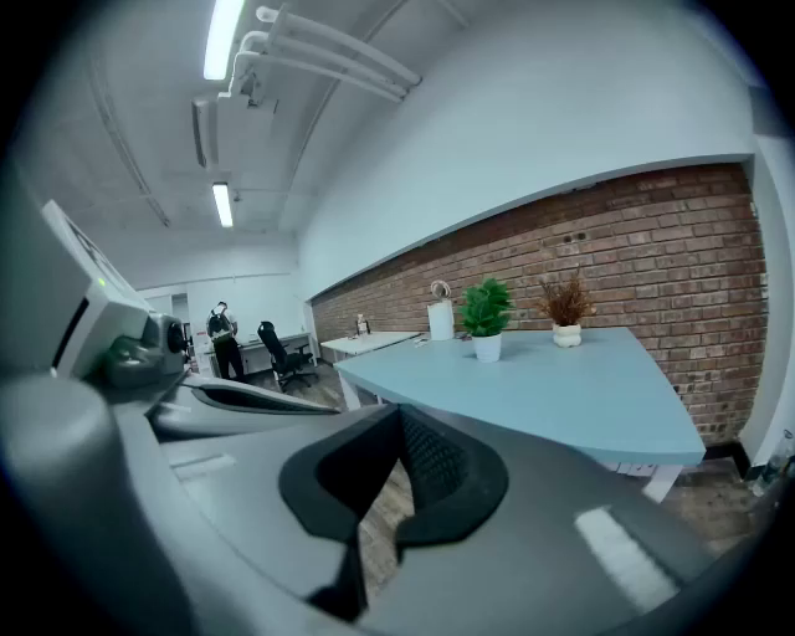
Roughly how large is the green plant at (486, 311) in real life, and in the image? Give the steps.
Real span ≈ 16.9 cm
Edges: (481, 285), (491, 335)
Span in the image = √((491 − 481)² + (335 − 285)²) = 51 px
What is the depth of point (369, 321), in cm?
204.1
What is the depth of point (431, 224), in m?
1.088
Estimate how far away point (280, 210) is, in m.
2.774
